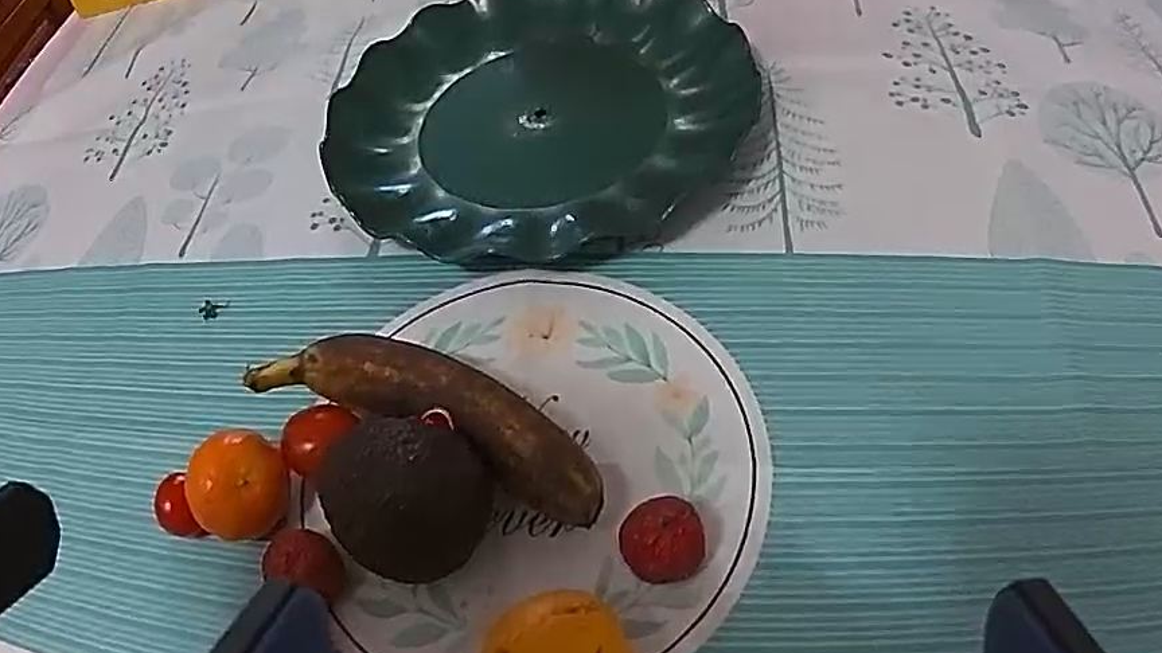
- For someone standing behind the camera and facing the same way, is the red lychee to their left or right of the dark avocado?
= right
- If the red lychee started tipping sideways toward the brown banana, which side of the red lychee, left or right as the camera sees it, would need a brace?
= left
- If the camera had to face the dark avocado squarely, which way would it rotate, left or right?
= left
